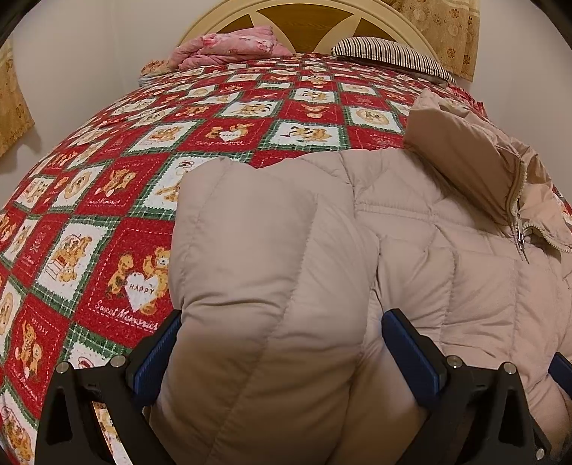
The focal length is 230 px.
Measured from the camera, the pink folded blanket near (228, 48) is 78.3cm away.
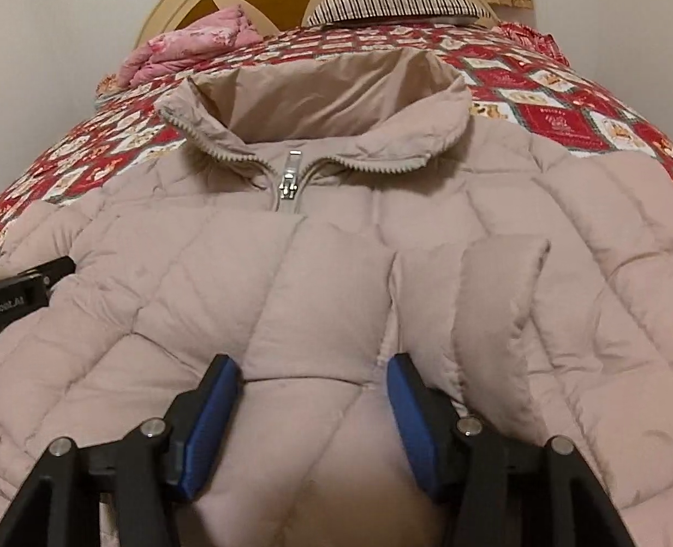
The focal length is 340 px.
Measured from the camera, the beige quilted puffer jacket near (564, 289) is 11.4cm away.
